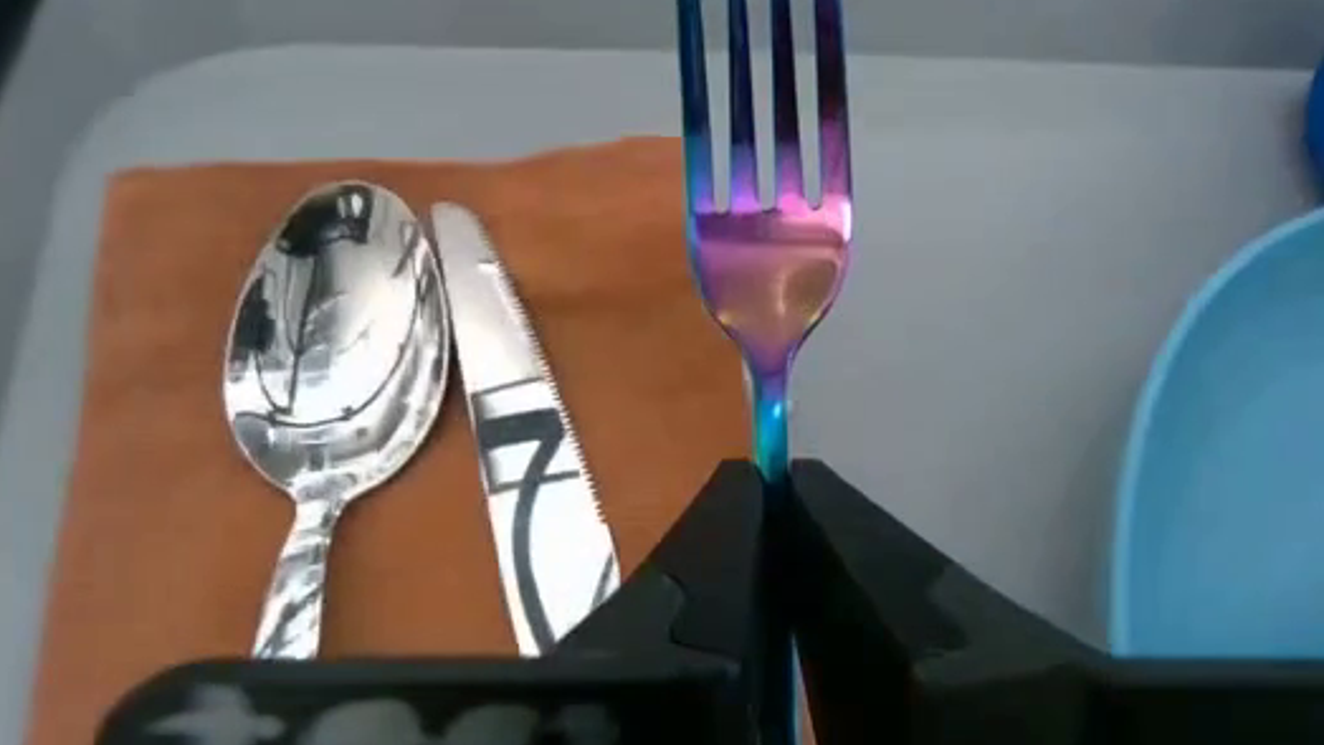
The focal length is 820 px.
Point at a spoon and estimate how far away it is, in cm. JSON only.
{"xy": [337, 338], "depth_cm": 15.6}
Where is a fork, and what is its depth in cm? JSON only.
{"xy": [765, 247], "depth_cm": 11.1}
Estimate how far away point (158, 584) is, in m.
0.135
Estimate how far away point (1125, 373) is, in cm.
19.7
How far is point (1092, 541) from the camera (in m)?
0.174
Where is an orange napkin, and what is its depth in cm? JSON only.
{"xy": [175, 525], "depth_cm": 14.0}
